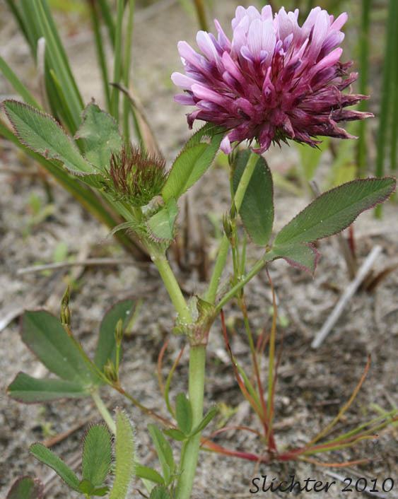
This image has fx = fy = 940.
[INFO] spatial distance point (6, 182) to the thin plant stalk at (271, 362): 10 cm
[INFO] closer to camera (the flower bud at (136, 176) vs the white dry stick at (346, 297)): The flower bud
[INFO] the thin plant stalk at (271, 362) depth from viewpoint: 16 cm
[INFO] distance from camera to the green leaflet at (256, 198): 16 cm
[INFO] depth reading for the main stem at (225, 239): 15 cm
[INFO] point (6, 182) depth value: 23 cm
[INFO] point (218, 200) behind point (75, 366) (depth): 7 cm
